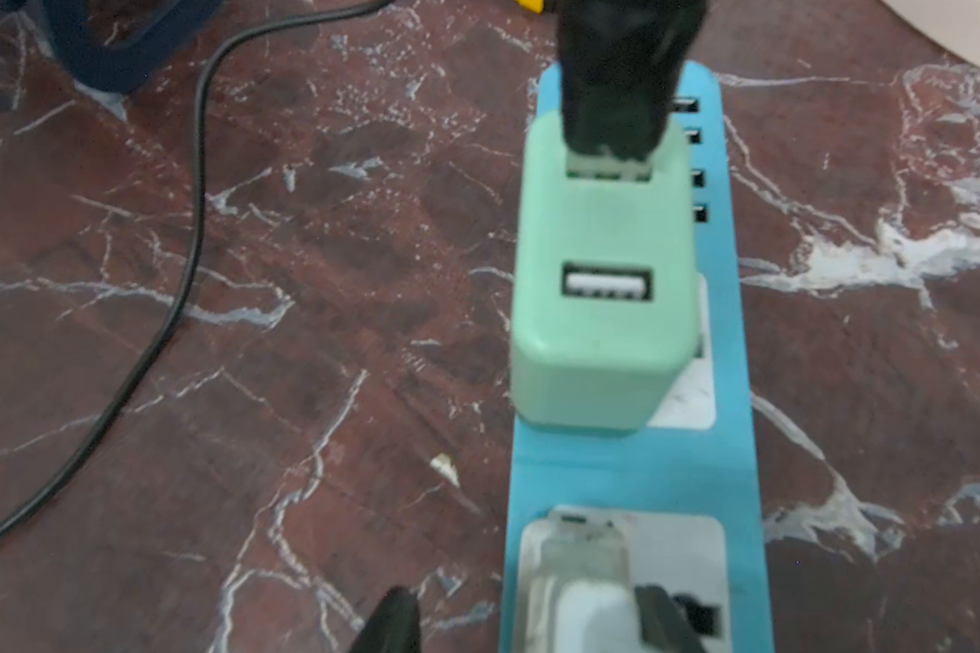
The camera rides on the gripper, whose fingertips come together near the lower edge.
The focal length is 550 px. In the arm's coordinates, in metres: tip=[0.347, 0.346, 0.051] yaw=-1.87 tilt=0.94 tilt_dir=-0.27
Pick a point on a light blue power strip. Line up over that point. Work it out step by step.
Light blue power strip: pixel (633, 473)
Going straight down, the gripper lands at: (523, 615)
Offset right in the picture ~ 0.022 m
Offset up in the picture ~ 0.024 m
Picture right, in the arm's axes = (cos(yaw), sin(yaw)) = (cos(-1.87), sin(-1.87)) = (-0.295, -0.956)
Picture up, in the arm's axes = (-sin(yaw), cos(yaw)) = (0.956, -0.295)
Move = offset right * picture right + offset up * picture up = 0.022 * (-0.295, -0.956) + 0.024 * (0.956, -0.295) = (0.016, -0.028) m
Target = tip + move = (0.347, 0.346) + (0.016, -0.028) = (0.363, 0.318) m
Length of the move = sqrt(0.016**2 + (-0.028)**2) = 0.032 m
Lined up before moving (within 0.02 m)? 0.032 >= 0.02, so no
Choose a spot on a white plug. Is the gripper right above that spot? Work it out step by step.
White plug: pixel (578, 633)
Going straight down, the gripper lands at: (523, 615)
Offset right in the picture ~ 0.009 m
Offset up in the picture ~ -0.001 m
Picture right, in the arm's axes = (cos(yaw), sin(yaw)) = (cos(-1.87), sin(-1.87)) = (-0.295, -0.956)
Picture up, in the arm's axes = (-sin(yaw), cos(yaw)) = (0.956, -0.295)
Move = offset right * picture right + offset up * picture up = 0.009 * (-0.295, -0.956) + (-0.001) * (0.956, -0.295) = (-0.004, -0.008) m
Target = tip + move = (0.347, 0.346) + (-0.004, -0.008) = (0.343, 0.338) m
Length of the move = sqrt((-0.004)**2 + (-0.008)**2) = 0.009 m
Lined up (within 0.02 m)? 0.009 < 0.02, so yes
